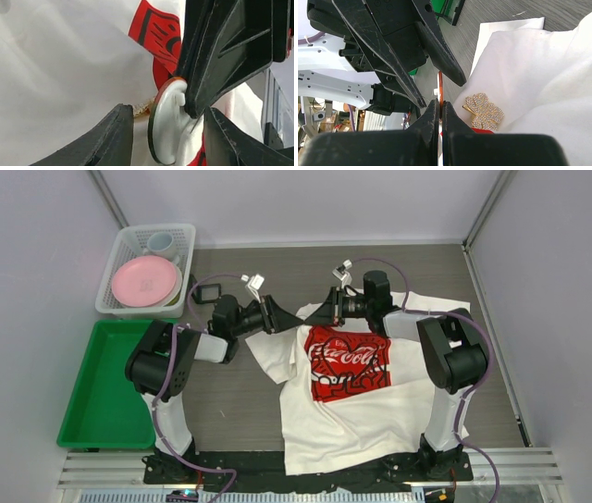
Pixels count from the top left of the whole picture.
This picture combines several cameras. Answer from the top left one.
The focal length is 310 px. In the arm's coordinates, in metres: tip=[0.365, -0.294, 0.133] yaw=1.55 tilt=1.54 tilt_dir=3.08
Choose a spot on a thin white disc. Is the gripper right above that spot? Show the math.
Thin white disc: at (168, 132)
Going straight down, the gripper lands at: (168, 112)
Gap right in the picture: about 0.001 m
Gap up in the picture: about -0.009 m
Picture right, in the arm's axes = (cos(yaw), sin(yaw)) = (cos(1.55), sin(1.55)) = (0.021, 1.000)
Picture up, in the arm's axes = (-sin(yaw), cos(yaw)) = (-1.000, 0.021)
Move = gap right * picture right + gap up * picture up = 0.001 * (0.021, 1.000) + (-0.009) * (-1.000, 0.021) = (0.009, 0.001) m
Goal = tip + move = (0.365, -0.294) + (0.009, 0.001) = (0.374, -0.293) m
Length of the move = sqrt(0.009^2 + 0.001^2) = 0.009 m
Lined up (within 0.02 m)? 0.009 < 0.02, so yes
